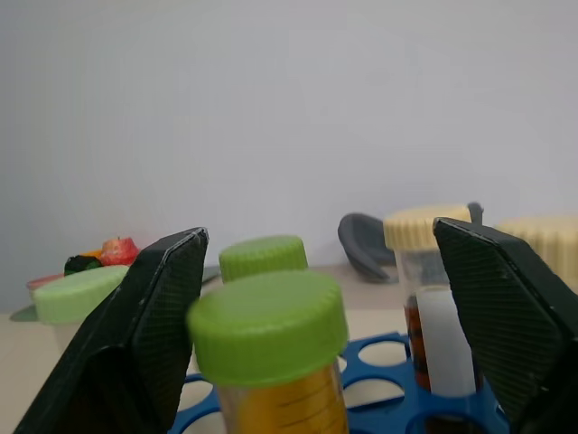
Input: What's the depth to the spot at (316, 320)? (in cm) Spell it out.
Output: Seven centimetres
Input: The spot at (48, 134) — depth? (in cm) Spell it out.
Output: Seventy-nine centimetres
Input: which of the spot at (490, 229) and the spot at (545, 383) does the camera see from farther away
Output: The spot at (490, 229)
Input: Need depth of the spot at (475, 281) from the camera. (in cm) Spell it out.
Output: Eight centimetres
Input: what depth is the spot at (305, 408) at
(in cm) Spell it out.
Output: Eight centimetres
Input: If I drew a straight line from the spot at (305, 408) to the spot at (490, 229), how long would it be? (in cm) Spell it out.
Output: Six centimetres
